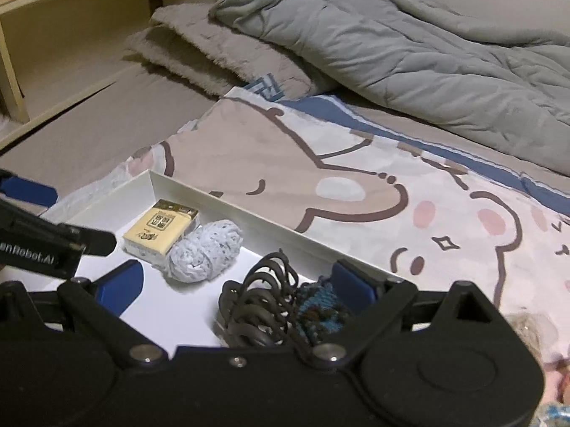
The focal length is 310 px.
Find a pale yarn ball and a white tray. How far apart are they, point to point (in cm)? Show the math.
Pale yarn ball: pixel (199, 256), depth ≈ 27.5 cm
White tray: pixel (176, 313), depth ≈ 26.5 cm
Gap in the image plane ≈ 5.7 cm
Depth gap = 27.5 - 26.5 = 1.0 cm
Distance = √(gap in the image plane² + depth gap²) = √(5.7² + 1.0²) = 5.8 cm
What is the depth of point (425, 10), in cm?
64.9
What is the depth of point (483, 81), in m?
0.480
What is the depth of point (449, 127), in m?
0.517
